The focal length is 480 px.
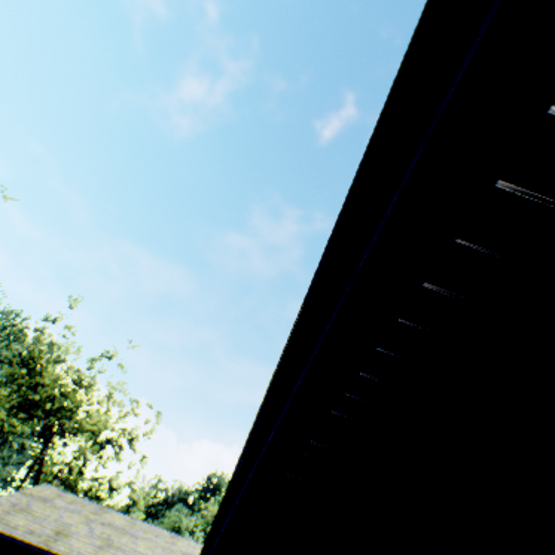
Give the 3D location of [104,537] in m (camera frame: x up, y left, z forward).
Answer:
(-8.16, 5.42, 16.92)

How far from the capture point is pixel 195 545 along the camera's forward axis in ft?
65.7

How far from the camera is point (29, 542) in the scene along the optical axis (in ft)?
46.9

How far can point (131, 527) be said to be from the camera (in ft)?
63.0

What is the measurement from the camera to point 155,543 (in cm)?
1830

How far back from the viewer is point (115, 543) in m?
16.7

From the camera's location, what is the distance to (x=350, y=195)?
1367mm

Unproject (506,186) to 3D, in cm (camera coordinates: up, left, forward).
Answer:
(25, -61, 120)

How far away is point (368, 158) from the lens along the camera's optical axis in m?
1.24

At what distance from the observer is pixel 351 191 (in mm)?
1352

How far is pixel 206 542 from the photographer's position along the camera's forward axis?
635 centimetres
